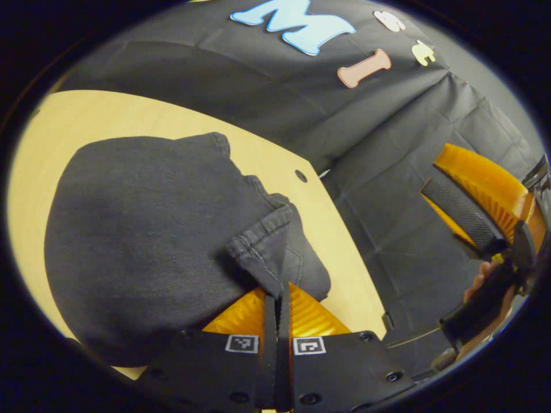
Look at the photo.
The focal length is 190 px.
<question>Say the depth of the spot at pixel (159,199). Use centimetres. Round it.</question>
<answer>14</answer>
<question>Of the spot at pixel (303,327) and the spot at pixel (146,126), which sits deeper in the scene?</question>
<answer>spot at pixel (146,126)</answer>
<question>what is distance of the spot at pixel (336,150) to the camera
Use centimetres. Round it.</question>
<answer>81</answer>
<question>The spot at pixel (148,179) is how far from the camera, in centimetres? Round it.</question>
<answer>14</answer>
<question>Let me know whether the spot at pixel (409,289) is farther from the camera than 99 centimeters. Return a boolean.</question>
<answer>False</answer>
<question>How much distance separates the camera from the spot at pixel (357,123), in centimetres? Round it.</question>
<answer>71</answer>
